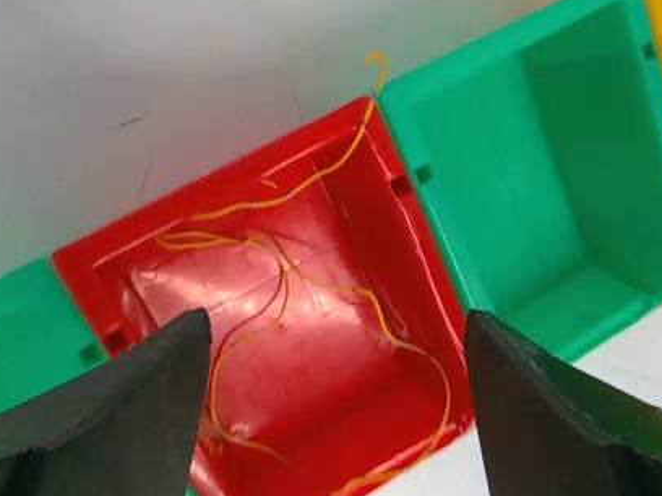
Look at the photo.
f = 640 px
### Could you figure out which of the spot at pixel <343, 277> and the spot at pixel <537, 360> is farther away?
the spot at pixel <343, 277>

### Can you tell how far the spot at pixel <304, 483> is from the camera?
around 29.9 cm

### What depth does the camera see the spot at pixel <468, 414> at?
around 28.5 cm

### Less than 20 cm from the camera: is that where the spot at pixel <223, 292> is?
nope

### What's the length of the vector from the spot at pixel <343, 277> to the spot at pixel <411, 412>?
around 7.3 cm

